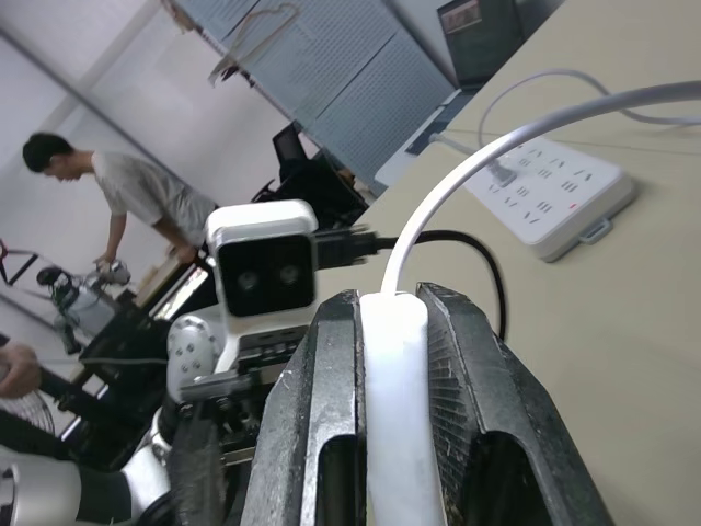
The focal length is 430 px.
direct distance the point at (586, 180)–the slim white switch at (394, 415) ... 330mm
direct distance the point at (324, 249)–the point at (521, 201) ... 243mm
direct distance the point at (326, 384)–the point at (241, 258) ... 128mm
